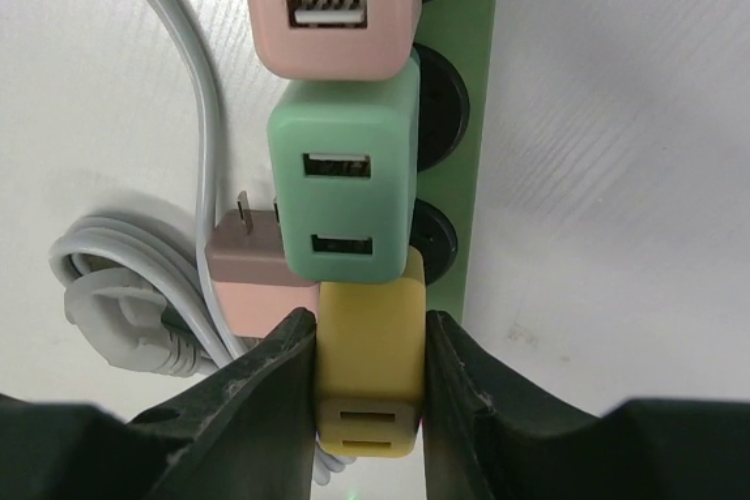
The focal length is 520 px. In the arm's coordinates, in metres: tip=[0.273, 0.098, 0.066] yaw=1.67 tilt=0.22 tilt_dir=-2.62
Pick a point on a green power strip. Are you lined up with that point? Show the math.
Green power strip: at (456, 21)
Going straight down, the gripper lands at: (370, 310)
Offset right in the image ~ 0.018 m
Offset up in the image ~ 0.075 m
Image right, in the arm's axes = (cos(yaw), sin(yaw)) = (cos(1.67), sin(1.67)) = (-0.099, 0.995)
Image up, in the arm's axes = (-sin(yaw), cos(yaw)) = (-0.995, -0.099)
Move = offset right * image right + offset up * image up = 0.018 * (-0.099, 0.995) + 0.075 * (-0.995, -0.099) = (-0.076, 0.010) m
New position = tip + move = (0.273, 0.098) + (-0.076, 0.010) = (0.197, 0.108) m
Distance to move = sqrt((-0.076)**2 + 0.010**2) = 0.077 m
Lined up (within 0.02 m)? 0.077 >= 0.02, so no
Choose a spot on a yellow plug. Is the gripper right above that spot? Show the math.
Yellow plug: at (373, 323)
Going straight down, the gripper lands at: (370, 310)
Offset right in the image ~ 0.003 m
Offset up in the image ~ 0.023 m, after correcting for the viewing angle (in raw pixels, the point is below the landing spot)
Image right, in the arm's axes = (cos(yaw), sin(yaw)) = (cos(1.67), sin(1.67)) = (-0.099, 0.995)
Image up, in the arm's axes = (-sin(yaw), cos(yaw)) = (-0.995, -0.099)
Move = offset right * image right + offset up * image up = 0.003 * (-0.099, 0.995) + 0.023 * (-0.995, -0.099) = (-0.023, 0.001) m
New position = tip + move = (0.273, 0.098) + (-0.023, 0.001) = (0.250, 0.099) m
Distance to move = sqrt((-0.023)**2 + 0.001**2) = 0.023 m
Lined up (within 0.02 m)? 0.023 >= 0.02, so no
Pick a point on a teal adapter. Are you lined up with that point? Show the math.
Teal adapter: at (344, 139)
Going straight down, the gripper lands at: (370, 310)
Offset right in the image ~ -0.003 m
Offset up in the image ~ 0.066 m
Image right, in the arm's axes = (cos(yaw), sin(yaw)) = (cos(1.67), sin(1.67)) = (-0.099, 0.995)
Image up, in the arm's axes = (-sin(yaw), cos(yaw)) = (-0.995, -0.099)
Move = offset right * image right + offset up * image up = -0.003 * (-0.099, 0.995) + 0.066 * (-0.995, -0.099) = (-0.065, -0.010) m
New position = tip + move = (0.273, 0.098) + (-0.065, -0.010) = (0.208, 0.088) m
Distance to move = sqrt((-0.065)**2 + (-0.010)**2) = 0.066 m
Lined up (within 0.02 m)? 0.066 >= 0.02, so no
